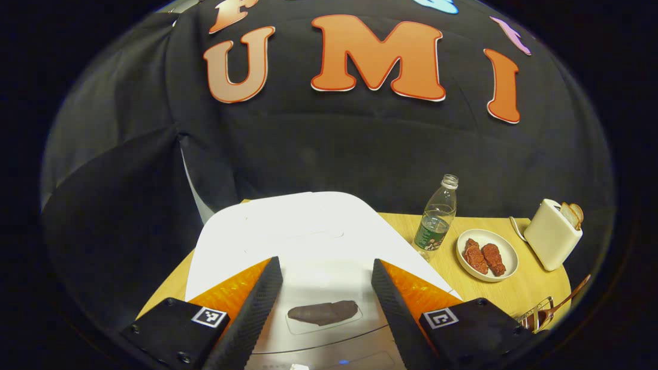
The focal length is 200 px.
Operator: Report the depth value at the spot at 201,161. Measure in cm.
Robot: 72.0 centimetres or so.
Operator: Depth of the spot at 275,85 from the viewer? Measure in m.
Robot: Around 0.468 metres.
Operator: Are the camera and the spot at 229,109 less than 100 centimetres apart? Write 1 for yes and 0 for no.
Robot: 1
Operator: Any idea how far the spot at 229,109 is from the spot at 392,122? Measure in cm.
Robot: It comes to 53.4 centimetres.
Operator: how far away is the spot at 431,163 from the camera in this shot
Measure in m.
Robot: I'd estimate 0.486 metres.
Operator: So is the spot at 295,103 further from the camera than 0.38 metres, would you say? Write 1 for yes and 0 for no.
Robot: 1
